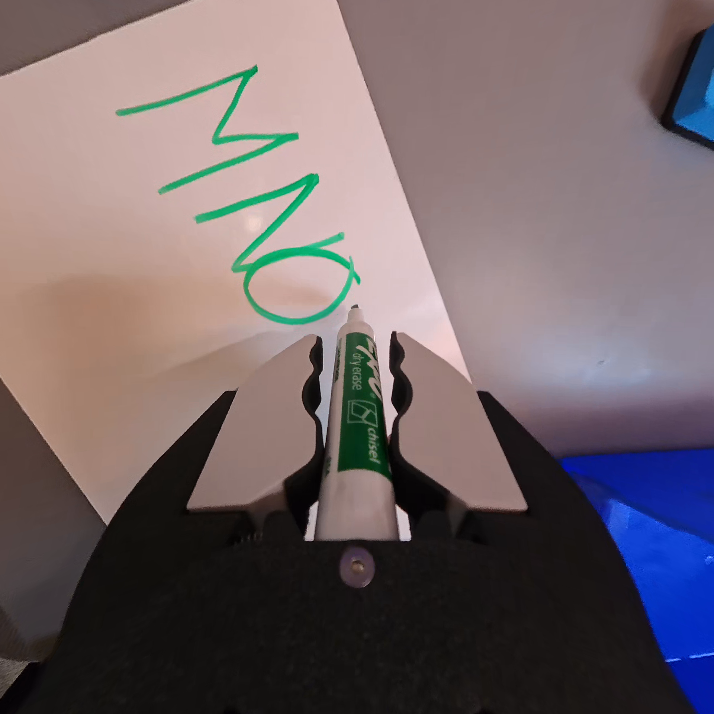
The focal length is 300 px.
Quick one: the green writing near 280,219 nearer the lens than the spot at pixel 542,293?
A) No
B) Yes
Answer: B)
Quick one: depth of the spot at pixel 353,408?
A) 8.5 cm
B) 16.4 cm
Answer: A)
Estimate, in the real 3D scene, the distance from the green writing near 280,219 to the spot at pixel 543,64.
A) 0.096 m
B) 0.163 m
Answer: B)
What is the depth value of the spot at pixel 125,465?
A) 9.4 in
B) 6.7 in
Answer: B)
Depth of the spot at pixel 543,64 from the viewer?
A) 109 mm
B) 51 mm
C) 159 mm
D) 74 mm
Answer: C)
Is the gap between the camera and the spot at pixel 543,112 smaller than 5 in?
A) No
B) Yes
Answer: A)
